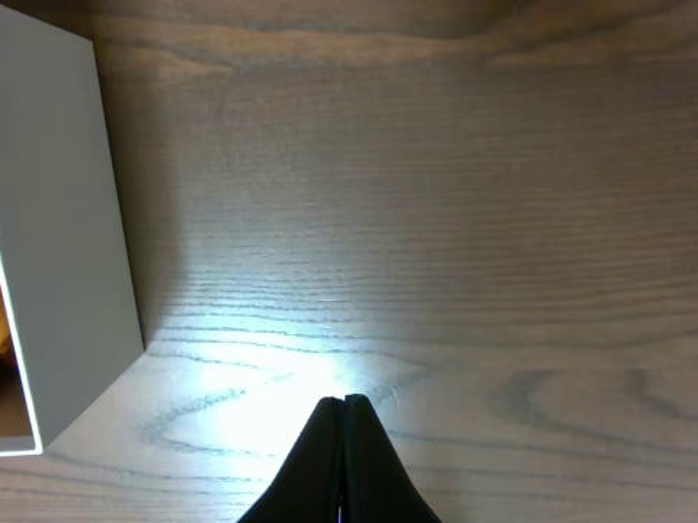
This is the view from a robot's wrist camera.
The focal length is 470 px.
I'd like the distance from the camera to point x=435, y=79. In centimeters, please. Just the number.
25.7
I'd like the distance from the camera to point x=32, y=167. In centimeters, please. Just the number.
20.0
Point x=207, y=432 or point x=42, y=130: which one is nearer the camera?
point x=42, y=130
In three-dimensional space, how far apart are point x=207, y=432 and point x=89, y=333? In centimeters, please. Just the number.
11.3
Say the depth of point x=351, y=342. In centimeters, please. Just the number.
29.3
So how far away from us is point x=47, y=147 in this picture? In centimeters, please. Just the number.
21.1
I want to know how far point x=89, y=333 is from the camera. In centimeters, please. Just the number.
23.6
